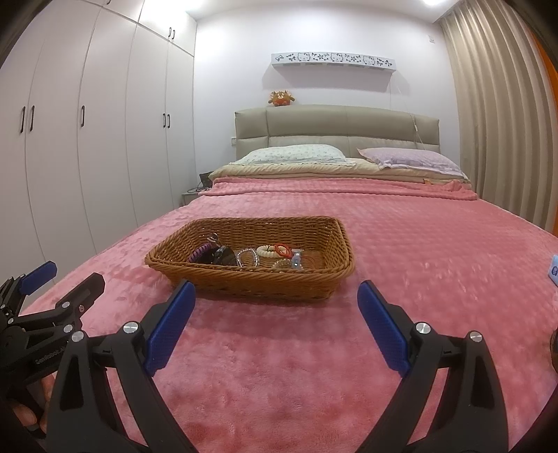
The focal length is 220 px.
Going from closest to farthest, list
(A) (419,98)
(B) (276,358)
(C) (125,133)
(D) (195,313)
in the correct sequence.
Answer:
(B) (276,358)
(D) (195,313)
(C) (125,133)
(A) (419,98)

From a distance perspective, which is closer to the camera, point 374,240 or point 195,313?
point 195,313

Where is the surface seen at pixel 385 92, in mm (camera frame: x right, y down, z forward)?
(1011, -1263, 1559)

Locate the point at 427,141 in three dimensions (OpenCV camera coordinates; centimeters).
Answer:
(132.9, -75.6, 147.8)

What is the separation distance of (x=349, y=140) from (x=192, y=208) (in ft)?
4.486

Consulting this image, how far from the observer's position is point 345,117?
1.545 m

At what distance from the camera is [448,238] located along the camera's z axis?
1.330 ft

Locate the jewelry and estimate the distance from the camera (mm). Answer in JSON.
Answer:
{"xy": [249, 256], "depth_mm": 348}

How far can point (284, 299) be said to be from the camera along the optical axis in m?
0.266

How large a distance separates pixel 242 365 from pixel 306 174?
3.634 feet

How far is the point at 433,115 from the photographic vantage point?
152.3 centimetres

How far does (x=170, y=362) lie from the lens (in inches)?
6.50

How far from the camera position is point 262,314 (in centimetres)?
24.3

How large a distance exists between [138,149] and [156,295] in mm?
1394

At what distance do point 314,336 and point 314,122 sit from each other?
1.717 m

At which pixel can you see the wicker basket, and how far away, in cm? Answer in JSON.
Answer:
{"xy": [265, 282], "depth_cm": 24.1}

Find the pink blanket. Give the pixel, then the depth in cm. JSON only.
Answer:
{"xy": [419, 251], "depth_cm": 36.3}

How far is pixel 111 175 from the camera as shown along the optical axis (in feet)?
3.247

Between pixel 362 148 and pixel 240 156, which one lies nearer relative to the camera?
pixel 362 148

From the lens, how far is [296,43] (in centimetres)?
151.0
